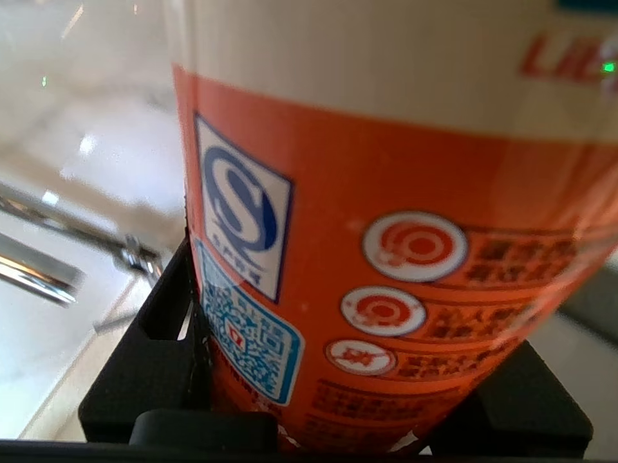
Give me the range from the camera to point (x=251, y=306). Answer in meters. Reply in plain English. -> 0.066 m or so.
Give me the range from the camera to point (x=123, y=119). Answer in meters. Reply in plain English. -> 0.438 m or so.
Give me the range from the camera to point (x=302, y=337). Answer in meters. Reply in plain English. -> 0.065 m or so.
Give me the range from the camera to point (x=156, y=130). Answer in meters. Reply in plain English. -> 0.465 m or so.
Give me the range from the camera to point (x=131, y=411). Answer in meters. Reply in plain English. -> 0.071 m or so.
